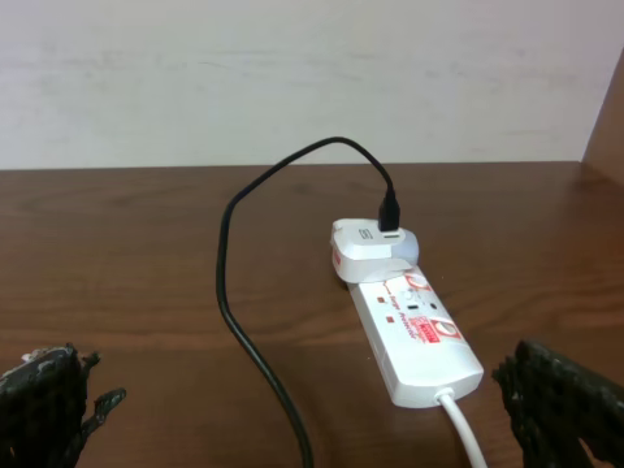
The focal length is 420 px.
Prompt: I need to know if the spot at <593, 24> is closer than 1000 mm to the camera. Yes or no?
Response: yes

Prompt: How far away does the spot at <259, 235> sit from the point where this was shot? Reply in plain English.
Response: Its depth is about 456 mm.

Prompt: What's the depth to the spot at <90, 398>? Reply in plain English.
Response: Looks like 88 mm.

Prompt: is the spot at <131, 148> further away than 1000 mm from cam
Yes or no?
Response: no

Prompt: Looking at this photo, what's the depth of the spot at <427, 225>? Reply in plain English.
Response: 496 mm, roughly.

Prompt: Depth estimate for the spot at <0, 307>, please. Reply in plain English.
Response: Approximately 338 mm.

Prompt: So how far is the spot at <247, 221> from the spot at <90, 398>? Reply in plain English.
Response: About 395 mm.

